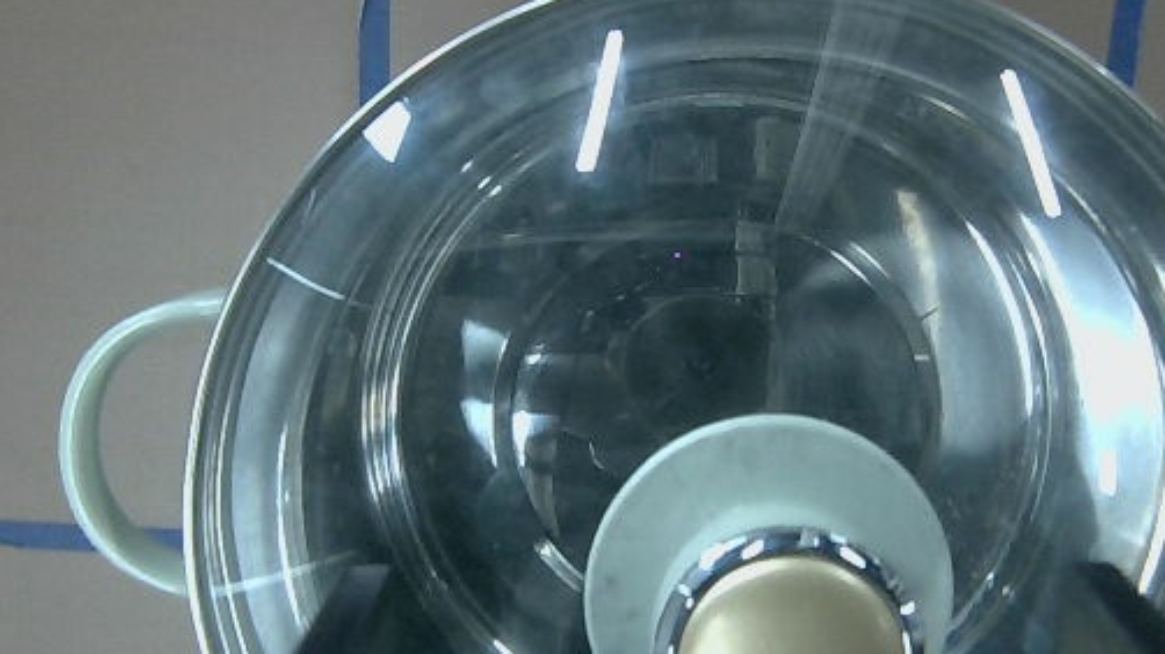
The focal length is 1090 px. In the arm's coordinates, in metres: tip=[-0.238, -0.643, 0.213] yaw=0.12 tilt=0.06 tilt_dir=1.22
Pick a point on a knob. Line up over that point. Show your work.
Knob: at (787, 650)
Spot straight below the gripper: (714, 548)
Gap right in the image ≈ 0.012 m
Gap up in the image ≈ -0.016 m
Image right, in the arm's axes = (cos(yaw), sin(yaw)) = (cos(0.12), sin(0.12)) = (0.993, 0.120)
Image up, in the arm's axes = (-sin(yaw), cos(yaw)) = (-0.120, 0.993)
Move = gap right · image right + gap up · image up = 0.012 · (0.993, 0.120) + (-0.016) · (-0.120, 0.993) = (0.014, -0.014) m
Target = tip + move = (-0.238, -0.643) + (0.014, -0.014) = (-0.224, -0.657) m
Length of the move = √(0.014² + (-0.014)²) = 0.01980 m
Lined up to begin with (within 0.02 m)? 0.01980 < 0.02, so yes
